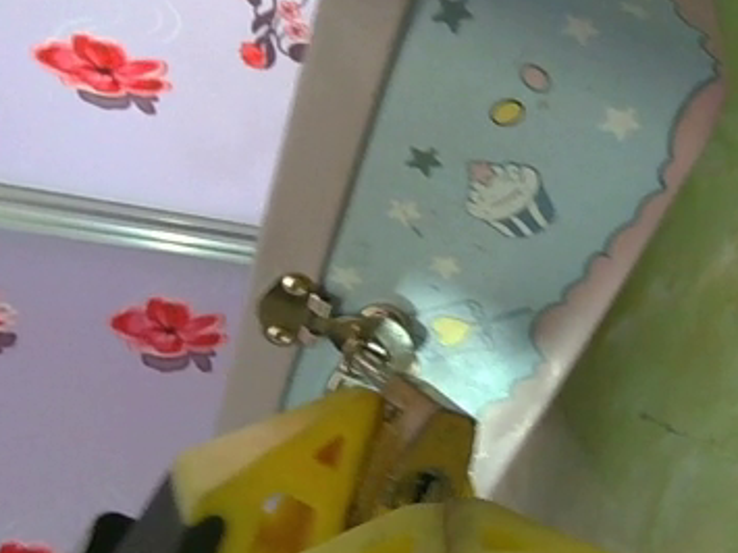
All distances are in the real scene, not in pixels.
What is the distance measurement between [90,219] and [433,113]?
81.9 centimetres

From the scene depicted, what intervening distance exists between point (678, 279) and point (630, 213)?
2.75 inches

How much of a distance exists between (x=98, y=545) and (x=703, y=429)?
15.2 cm

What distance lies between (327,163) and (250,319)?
0.153ft

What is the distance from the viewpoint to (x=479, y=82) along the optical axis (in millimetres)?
144

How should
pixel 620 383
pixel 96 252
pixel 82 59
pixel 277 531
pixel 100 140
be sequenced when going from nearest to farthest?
pixel 277 531, pixel 620 383, pixel 82 59, pixel 100 140, pixel 96 252

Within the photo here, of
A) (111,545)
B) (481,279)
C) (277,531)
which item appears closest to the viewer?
(277,531)

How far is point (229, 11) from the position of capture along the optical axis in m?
0.706

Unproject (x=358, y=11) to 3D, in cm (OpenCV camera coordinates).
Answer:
(-0.2, -4.8, 14.5)

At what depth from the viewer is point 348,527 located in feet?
0.434

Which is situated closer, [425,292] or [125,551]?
[125,551]

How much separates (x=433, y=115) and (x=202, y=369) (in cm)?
75.3

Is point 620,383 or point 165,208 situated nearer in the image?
point 620,383

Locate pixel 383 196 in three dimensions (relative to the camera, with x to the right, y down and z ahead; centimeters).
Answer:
(0.3, -1.6, 16.5)

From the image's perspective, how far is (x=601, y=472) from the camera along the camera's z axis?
0.237 m

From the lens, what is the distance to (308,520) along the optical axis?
0.130 meters

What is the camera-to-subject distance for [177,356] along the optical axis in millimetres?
870

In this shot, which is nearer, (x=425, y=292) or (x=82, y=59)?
(x=425, y=292)

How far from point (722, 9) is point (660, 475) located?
0.125m

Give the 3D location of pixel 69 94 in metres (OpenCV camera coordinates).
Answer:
(-0.287, -0.176, 0.790)

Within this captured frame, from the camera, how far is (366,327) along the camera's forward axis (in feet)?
0.610

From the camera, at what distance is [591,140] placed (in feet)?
0.476

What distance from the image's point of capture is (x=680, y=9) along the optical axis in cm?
15.6
